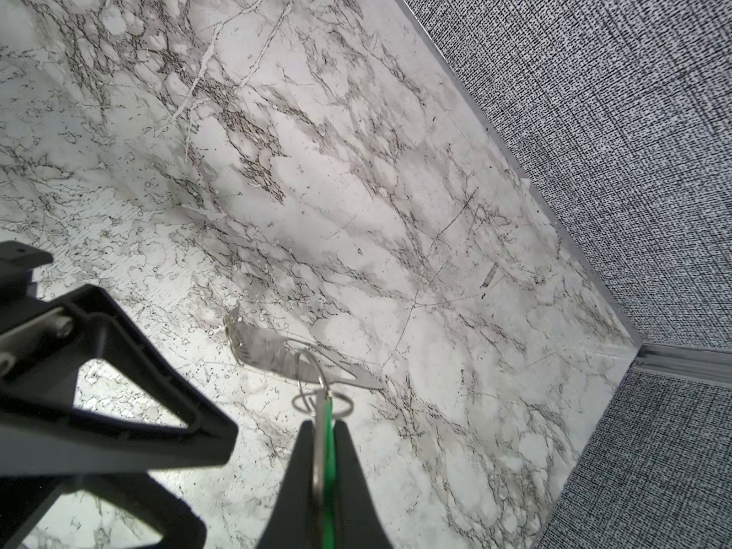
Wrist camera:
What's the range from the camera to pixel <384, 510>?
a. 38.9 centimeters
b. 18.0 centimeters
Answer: a
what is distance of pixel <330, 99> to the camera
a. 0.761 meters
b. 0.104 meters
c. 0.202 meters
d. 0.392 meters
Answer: d
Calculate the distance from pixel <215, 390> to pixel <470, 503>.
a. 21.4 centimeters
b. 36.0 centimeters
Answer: b
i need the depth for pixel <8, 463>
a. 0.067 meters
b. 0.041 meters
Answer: a
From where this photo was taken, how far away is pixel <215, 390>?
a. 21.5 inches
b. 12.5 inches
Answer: b
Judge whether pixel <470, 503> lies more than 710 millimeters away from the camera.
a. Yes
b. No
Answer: b
